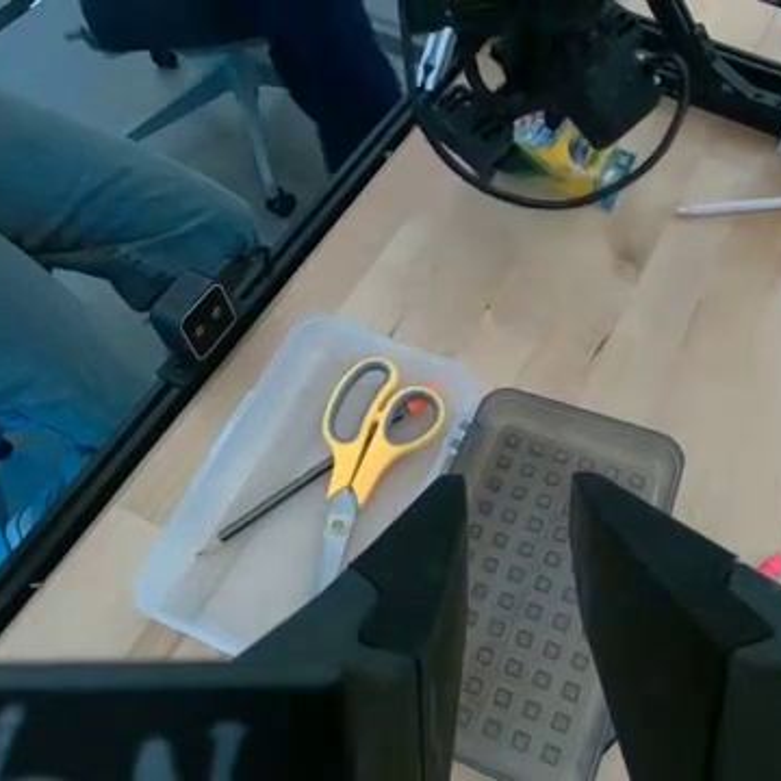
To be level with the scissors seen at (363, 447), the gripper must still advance 32.4 centimeters.
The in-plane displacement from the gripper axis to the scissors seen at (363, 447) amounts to 7.3 centimeters left and 14.2 centimeters down.
